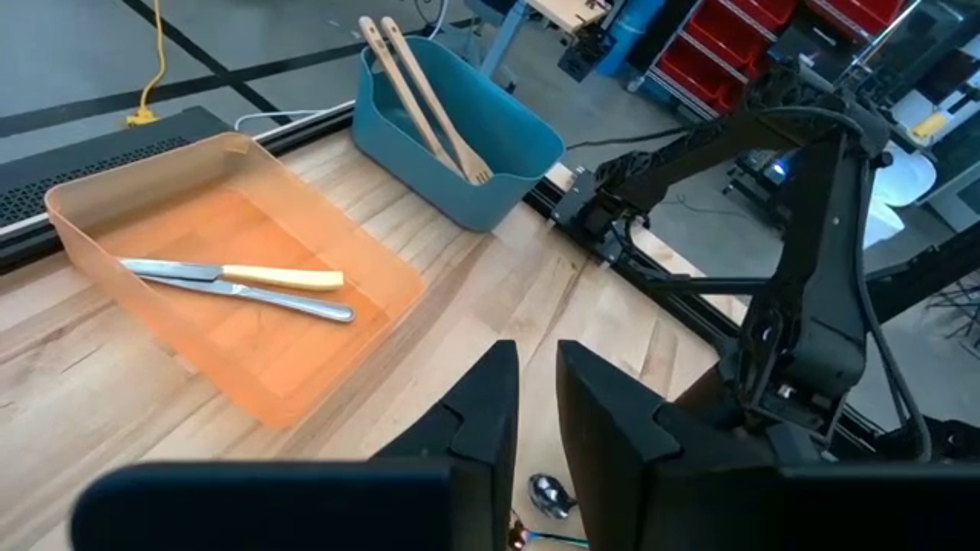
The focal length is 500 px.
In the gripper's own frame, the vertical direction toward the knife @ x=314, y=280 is down.
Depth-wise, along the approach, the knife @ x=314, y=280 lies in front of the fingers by 360mm.
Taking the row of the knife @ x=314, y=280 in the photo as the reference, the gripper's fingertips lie below it.
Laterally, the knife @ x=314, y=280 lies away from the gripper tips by 188mm to the left.
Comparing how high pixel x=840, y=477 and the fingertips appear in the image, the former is lower.
